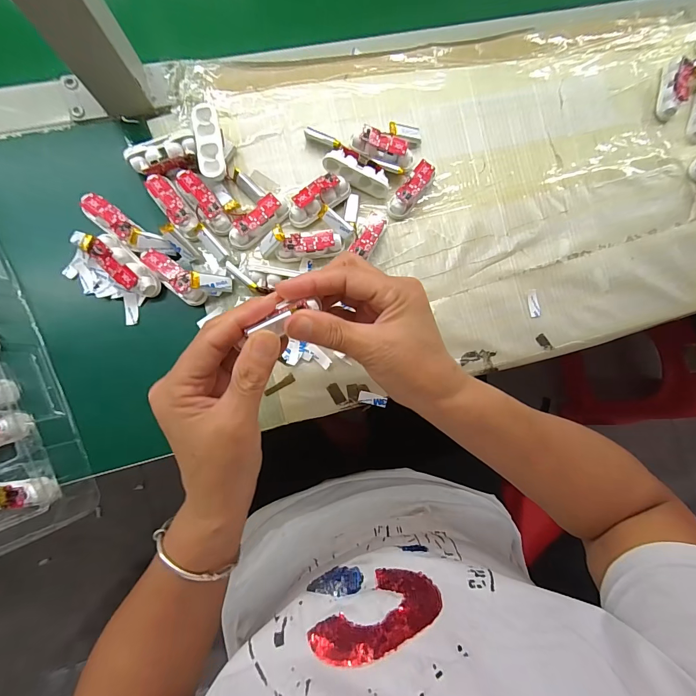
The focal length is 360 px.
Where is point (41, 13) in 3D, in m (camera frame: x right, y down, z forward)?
(-0.195, -0.214, 0.259)

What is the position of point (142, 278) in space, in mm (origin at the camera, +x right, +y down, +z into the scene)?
(-169, -57, 318)

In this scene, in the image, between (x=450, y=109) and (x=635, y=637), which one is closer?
(x=635, y=637)

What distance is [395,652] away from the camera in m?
0.213

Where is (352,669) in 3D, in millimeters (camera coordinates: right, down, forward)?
(4, 198, 212)

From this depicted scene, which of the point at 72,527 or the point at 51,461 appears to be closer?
the point at 51,461

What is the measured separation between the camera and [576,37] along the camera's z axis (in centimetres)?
37.5

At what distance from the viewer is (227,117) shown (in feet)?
1.144

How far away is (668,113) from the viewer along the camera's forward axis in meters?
0.366

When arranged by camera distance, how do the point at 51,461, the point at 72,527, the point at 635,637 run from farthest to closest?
the point at 72,527 → the point at 51,461 → the point at 635,637

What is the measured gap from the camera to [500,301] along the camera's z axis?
34.7 centimetres

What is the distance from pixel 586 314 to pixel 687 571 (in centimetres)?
23.0

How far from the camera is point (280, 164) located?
1.151ft

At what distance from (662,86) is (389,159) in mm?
309

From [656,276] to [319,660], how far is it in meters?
0.458

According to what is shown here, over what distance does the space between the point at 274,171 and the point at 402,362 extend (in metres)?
0.235

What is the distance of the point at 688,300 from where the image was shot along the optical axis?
35.6 centimetres

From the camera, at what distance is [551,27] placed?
376 mm

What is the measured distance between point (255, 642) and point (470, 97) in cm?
50.7

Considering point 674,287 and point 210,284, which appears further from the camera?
point 674,287

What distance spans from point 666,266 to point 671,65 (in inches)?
8.33

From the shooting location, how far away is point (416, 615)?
0.227 metres

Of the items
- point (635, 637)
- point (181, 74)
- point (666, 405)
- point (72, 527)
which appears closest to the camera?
point (635, 637)
